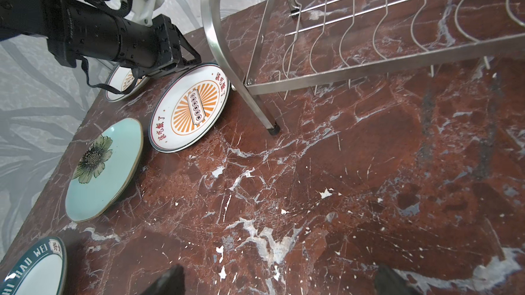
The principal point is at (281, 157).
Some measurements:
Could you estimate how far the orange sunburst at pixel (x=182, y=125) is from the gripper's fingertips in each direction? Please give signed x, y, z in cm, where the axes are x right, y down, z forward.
-17.2, -10.8, 26.5
